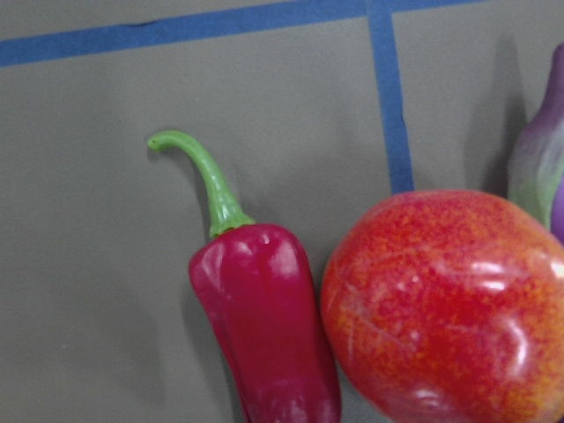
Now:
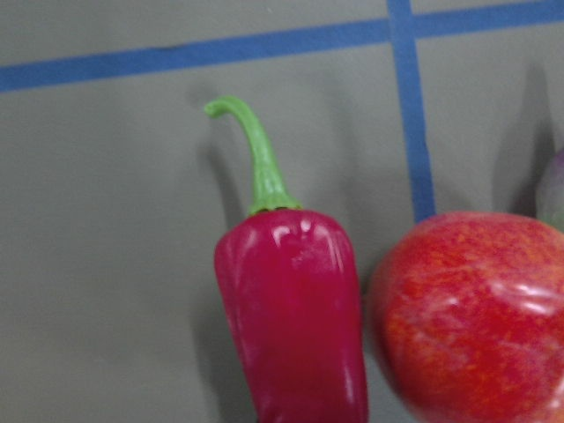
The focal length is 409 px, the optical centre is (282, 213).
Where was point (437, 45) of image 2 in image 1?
[411, 18]
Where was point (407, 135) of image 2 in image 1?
[383, 110]
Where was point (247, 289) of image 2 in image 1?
moved
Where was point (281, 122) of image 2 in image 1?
[257, 98]
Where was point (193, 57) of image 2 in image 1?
[165, 33]
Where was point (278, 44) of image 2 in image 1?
[251, 19]
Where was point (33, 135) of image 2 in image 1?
[3, 116]
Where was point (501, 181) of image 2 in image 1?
[476, 154]
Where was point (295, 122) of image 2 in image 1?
[271, 99]
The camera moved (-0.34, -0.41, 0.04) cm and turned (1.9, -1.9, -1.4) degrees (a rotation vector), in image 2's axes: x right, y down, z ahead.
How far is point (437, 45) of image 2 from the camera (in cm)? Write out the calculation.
Same point in image 1: (411, 18)
Lens distortion: small
Without the rotation = (411, 18) rotated by (-1.9, 1.9, 1.4) degrees = (429, 36)
Parallax in y = 36 - 45 = -9 px, too small to triangulate
Depth: about 17.2 cm
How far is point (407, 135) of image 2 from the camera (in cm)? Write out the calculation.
Same point in image 1: (383, 110)
Lens distortion: small
Without the rotation = (383, 110) rotated by (-1.9, 1.9, 1.4) degrees = (399, 126)
Parallax in y = 126 - 135 = -9 px, too small to triangulate
Depth: about 17.4 cm
